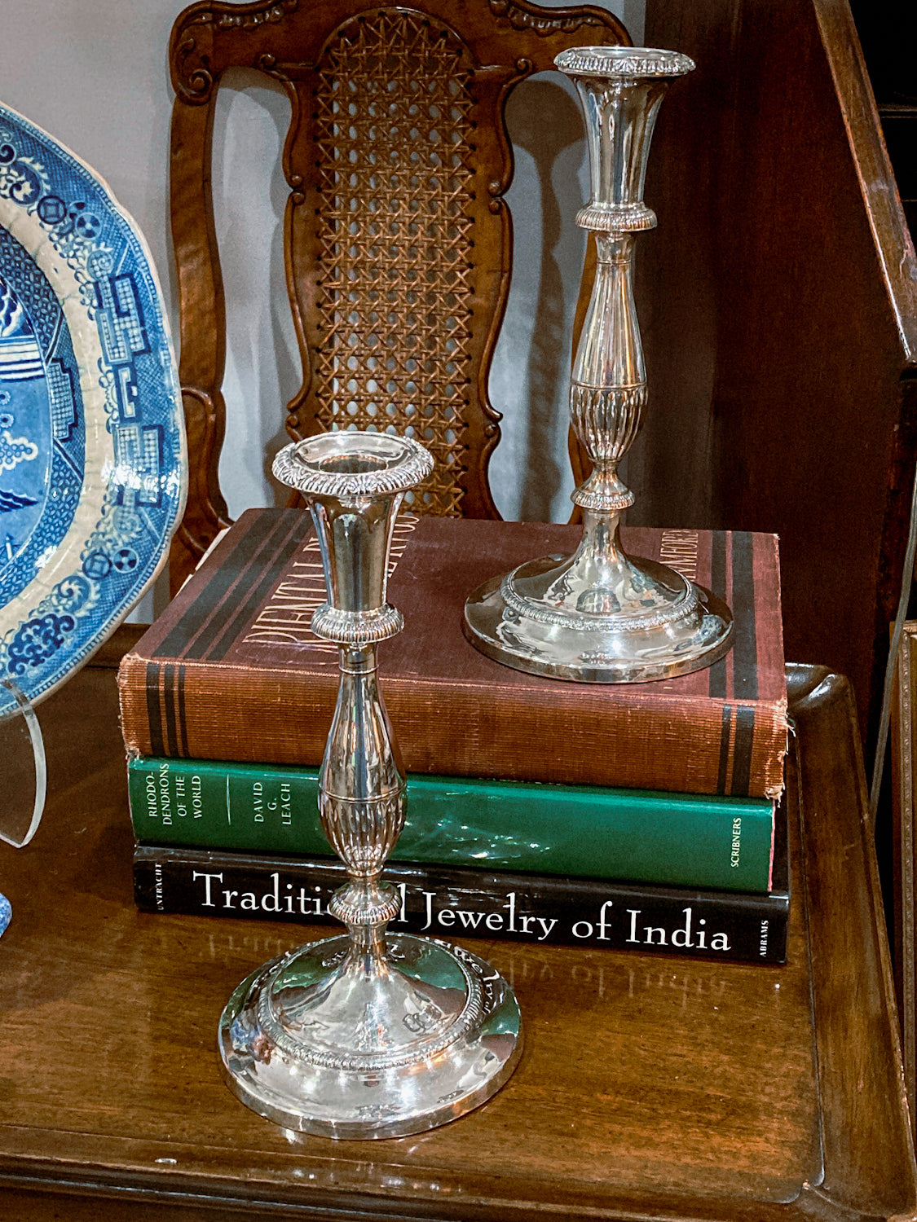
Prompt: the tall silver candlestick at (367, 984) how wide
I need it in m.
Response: 0.106m

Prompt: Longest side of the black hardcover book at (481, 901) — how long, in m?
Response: 0.302m

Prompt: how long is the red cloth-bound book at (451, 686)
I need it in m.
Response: 0.297m

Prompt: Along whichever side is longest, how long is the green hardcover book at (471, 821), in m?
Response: 0.291m

